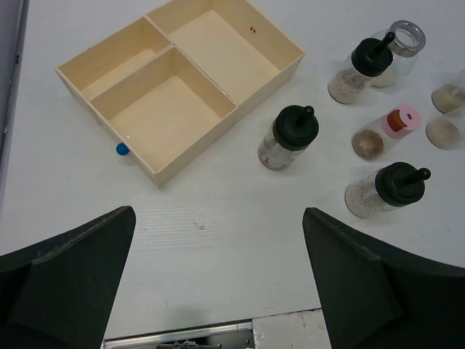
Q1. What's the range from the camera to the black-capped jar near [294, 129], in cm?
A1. Approximately 38.7cm

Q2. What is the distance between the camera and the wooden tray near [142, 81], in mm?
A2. Approximately 458mm

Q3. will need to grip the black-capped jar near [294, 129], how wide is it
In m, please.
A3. Approximately 0.059m

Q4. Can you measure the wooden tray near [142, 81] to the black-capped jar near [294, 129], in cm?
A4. Approximately 25.6cm

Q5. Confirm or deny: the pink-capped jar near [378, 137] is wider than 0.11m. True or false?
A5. False

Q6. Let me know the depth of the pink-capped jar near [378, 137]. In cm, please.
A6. Approximately 46.7cm

